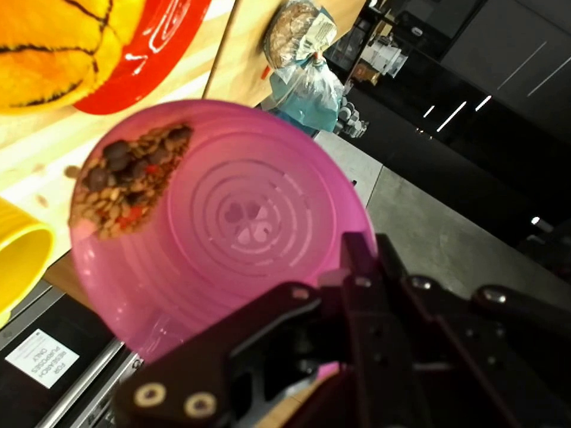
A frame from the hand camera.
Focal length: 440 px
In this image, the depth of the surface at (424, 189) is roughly 591 centimeters.
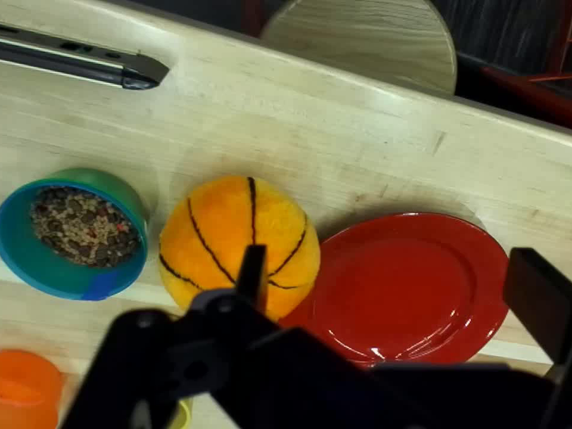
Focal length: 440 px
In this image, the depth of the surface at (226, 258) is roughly 34 centimeters.
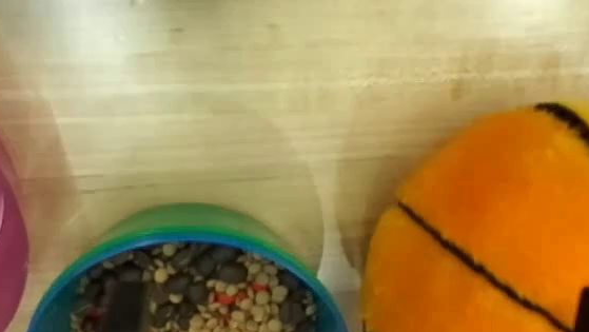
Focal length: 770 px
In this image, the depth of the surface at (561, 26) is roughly 29 centimeters.
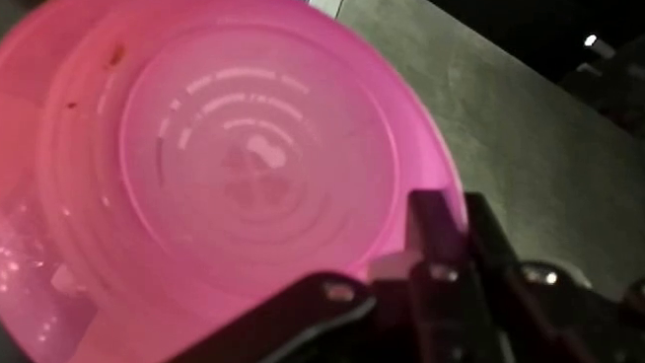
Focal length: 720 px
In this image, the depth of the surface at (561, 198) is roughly 528 centimeters.
